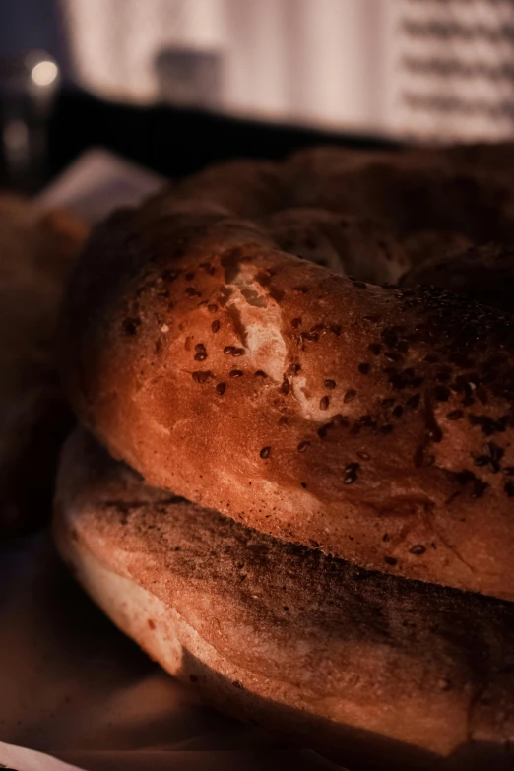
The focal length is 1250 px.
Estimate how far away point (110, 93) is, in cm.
60.6
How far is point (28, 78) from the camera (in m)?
0.591
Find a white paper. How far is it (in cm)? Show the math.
Pixel: (99, 185)
Edges: (38, 196), (163, 177)
Span in pixels = √((163 − 38)² + (196 − 177)²) = 126 px
Physical span ≈ 5.0 cm
Distance from the camera = focal length × physical span / span in pixels = 1250 × 5.0 / 126 = 49.6 cm
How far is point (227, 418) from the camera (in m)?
0.310
